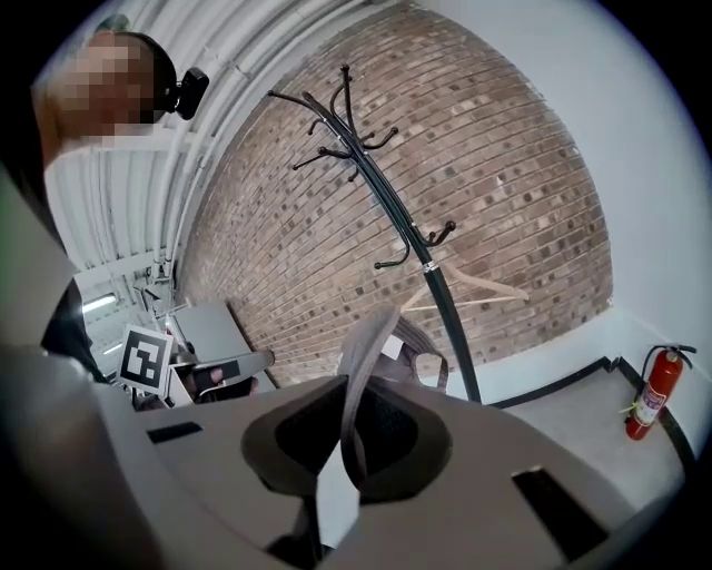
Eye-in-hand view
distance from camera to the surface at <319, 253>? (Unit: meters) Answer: 0.918 m.
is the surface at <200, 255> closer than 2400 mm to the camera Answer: Yes.
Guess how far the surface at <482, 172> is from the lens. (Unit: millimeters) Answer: 519 mm.
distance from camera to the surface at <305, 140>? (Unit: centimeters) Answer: 74.9 cm.
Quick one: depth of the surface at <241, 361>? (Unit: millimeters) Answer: 187 mm.
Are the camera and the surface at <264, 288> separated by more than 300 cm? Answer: No.
